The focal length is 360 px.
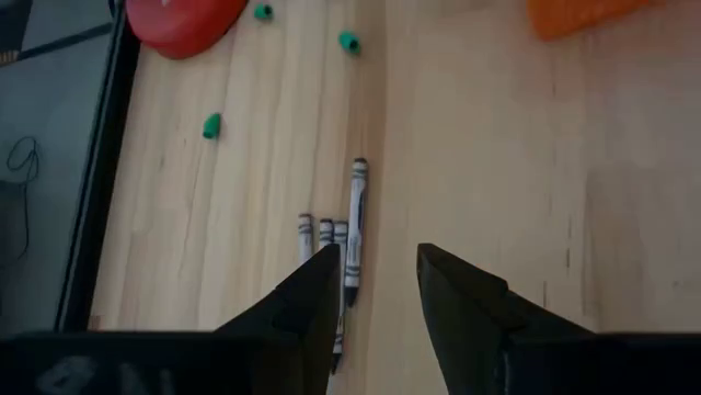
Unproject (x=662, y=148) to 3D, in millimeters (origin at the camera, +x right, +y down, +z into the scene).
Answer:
(147, -25, 167)

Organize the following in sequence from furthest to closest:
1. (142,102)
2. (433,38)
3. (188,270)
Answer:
(142,102) → (188,270) → (433,38)

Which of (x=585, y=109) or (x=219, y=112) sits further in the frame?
(x=219, y=112)

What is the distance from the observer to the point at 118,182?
13.23 inches

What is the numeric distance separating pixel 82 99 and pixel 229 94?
2.163 meters

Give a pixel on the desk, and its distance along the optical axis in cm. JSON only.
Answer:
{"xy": [494, 143], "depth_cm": 19.9}

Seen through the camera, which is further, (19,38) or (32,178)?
(19,38)

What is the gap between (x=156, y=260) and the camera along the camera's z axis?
295 mm

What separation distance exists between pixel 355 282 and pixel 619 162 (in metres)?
0.151

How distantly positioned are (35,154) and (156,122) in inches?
92.21

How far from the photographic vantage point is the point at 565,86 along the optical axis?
189mm

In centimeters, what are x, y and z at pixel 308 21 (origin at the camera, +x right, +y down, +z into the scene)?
(-3.4, -13.9, 27.3)

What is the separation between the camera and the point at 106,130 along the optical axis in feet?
1.102

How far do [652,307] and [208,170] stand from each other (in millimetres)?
293

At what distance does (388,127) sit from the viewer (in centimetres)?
22.8

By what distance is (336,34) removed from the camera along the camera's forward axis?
259 mm

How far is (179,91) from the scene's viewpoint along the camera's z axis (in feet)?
1.061

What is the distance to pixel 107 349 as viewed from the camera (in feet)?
0.112
